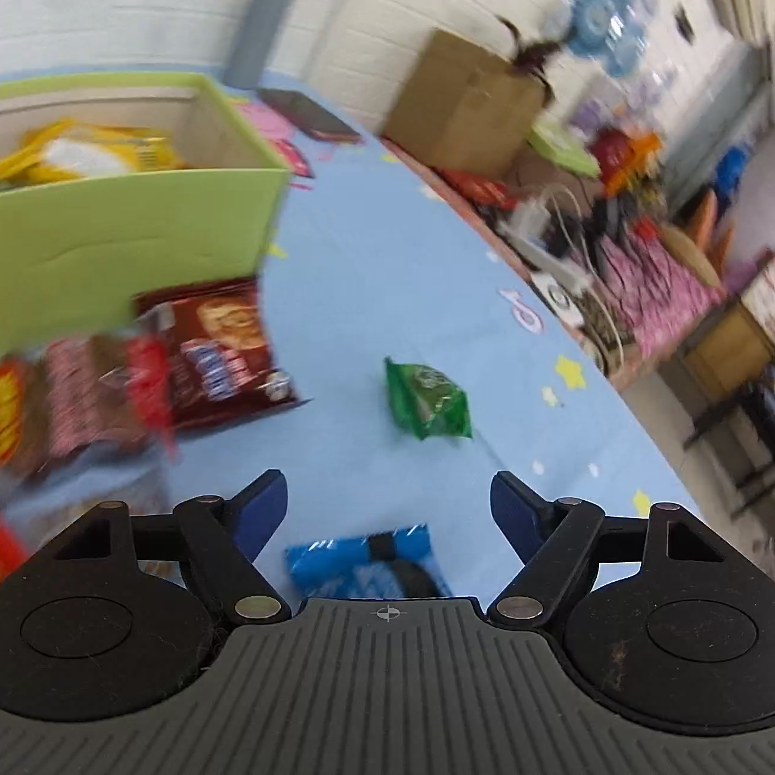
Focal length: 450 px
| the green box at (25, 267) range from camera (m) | 0.135 |
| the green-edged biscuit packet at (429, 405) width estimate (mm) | 43 |
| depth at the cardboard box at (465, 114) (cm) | 70.5 |
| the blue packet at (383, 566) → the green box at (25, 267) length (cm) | 19.7 |
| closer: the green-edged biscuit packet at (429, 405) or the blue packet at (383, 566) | blue packet |
